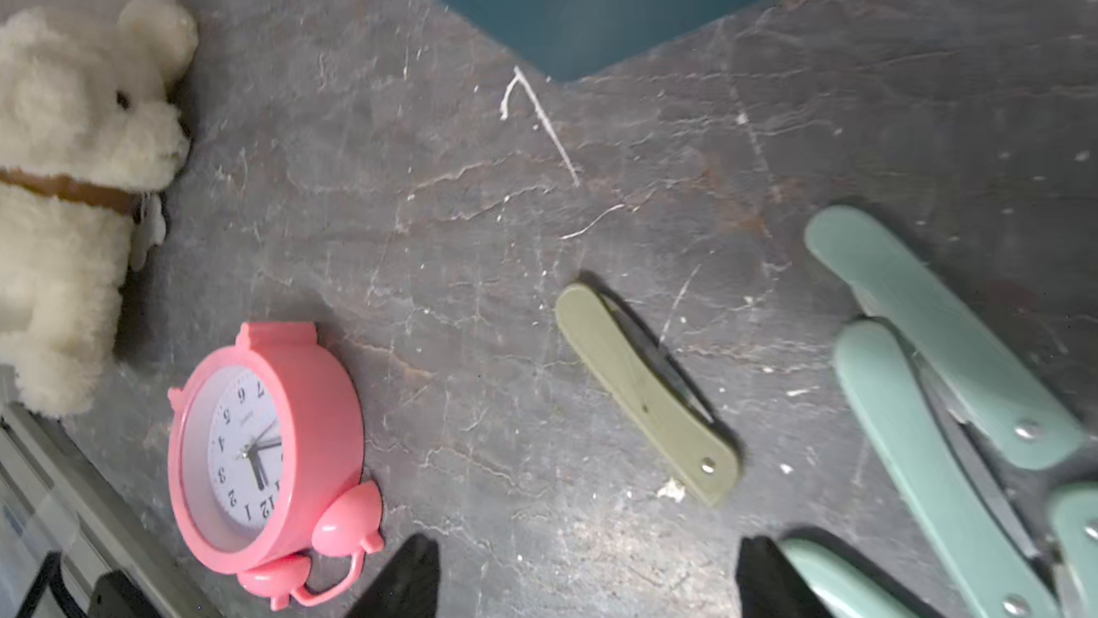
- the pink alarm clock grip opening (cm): 10.7
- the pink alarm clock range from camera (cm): 27.7
